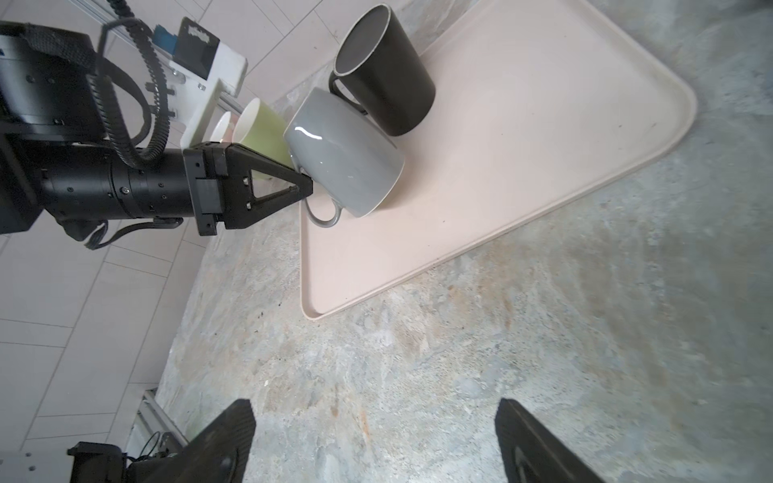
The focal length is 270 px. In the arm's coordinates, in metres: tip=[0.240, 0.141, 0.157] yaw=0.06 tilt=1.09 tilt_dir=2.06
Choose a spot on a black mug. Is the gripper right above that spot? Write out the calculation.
Black mug: pixel (379, 69)
Going straight down, the gripper lands at: (495, 410)
Offset right in the image ≈ -0.026 m
Offset up in the image ≈ 0.295 m
Image right, in the arm's axes = (cos(yaw), sin(yaw)) = (cos(0.06), sin(0.06)) = (0.998, 0.060)
Image up, in the arm's axes = (-sin(yaw), cos(yaw)) = (-0.060, 0.998)
Move = offset right × image right + offset up × image up = -0.026 × (0.998, 0.060) + 0.295 × (-0.060, 0.998) = (-0.044, 0.293) m
Goal = tip + move = (0.240, 0.141) + (-0.044, 0.293) = (0.196, 0.434) m
Length of the move = √((-0.044)² + 0.293²) = 0.296 m
Lined up (within 0.02 m)? 0.296 ≥ 0.02, so no
